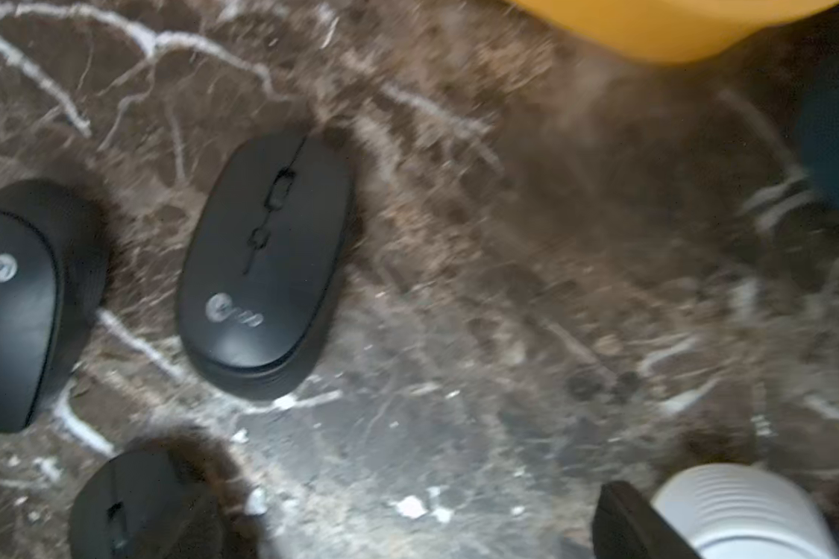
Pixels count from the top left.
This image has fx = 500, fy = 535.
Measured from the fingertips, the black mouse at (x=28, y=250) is 179 mm away.
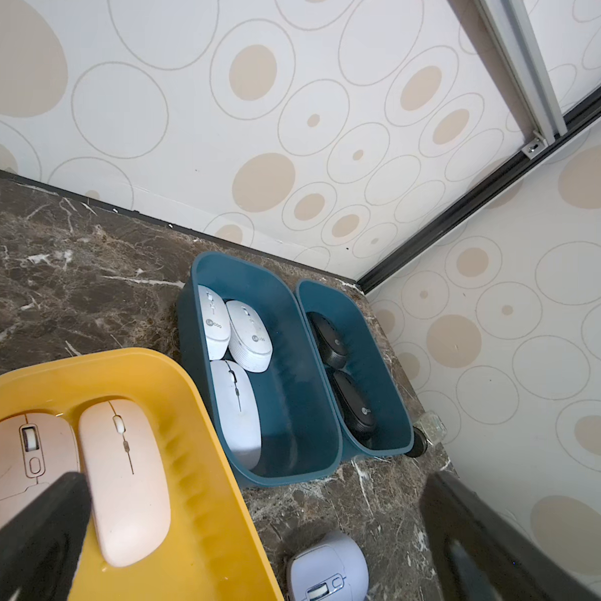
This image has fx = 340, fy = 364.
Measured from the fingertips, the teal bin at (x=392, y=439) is 439 mm away.
